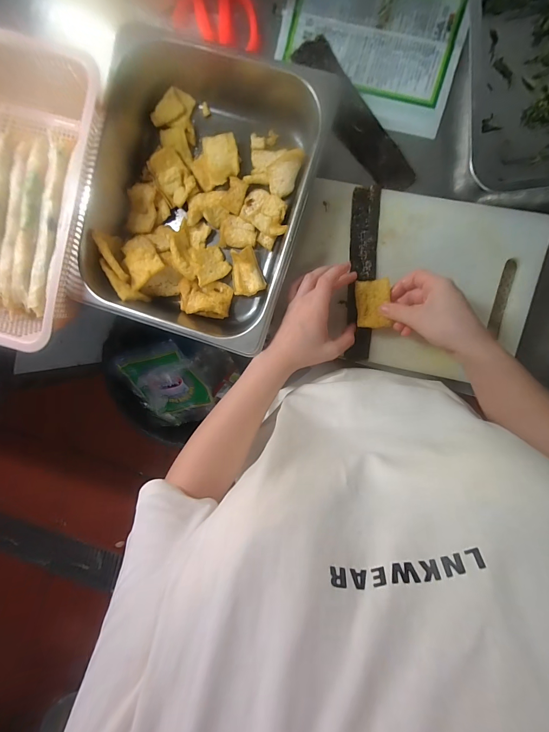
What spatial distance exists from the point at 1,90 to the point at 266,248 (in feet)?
1.303

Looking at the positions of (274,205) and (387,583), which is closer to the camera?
(387,583)

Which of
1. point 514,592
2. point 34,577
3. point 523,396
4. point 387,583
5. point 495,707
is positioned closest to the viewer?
point 495,707

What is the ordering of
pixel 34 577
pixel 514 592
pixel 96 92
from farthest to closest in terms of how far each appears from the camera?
pixel 34 577 → pixel 96 92 → pixel 514 592

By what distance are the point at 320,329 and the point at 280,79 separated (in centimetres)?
28.4

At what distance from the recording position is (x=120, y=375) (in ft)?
2.829

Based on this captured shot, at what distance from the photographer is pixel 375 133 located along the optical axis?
0.393 meters

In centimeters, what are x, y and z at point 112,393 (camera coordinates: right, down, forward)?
(-45.2, 7.8, 88.4)

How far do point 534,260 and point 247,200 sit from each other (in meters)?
0.364

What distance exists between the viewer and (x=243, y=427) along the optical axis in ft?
1.186

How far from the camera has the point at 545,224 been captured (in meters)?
0.374

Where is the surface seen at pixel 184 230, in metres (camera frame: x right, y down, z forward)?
(-0.121, -0.182, 0.425)

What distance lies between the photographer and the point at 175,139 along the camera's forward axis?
1.354ft

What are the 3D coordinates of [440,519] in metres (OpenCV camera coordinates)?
(0.093, 0.086, 0.176)

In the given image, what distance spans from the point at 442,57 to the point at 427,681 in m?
0.581

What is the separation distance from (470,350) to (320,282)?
0.556 feet

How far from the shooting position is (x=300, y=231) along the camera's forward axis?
1.345ft

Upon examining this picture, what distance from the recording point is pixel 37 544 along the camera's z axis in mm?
1573

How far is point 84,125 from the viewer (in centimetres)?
35.9

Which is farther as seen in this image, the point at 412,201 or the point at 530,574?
the point at 412,201

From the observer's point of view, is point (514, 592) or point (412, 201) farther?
point (412, 201)

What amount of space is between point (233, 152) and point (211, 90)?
81mm

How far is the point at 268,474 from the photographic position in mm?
223
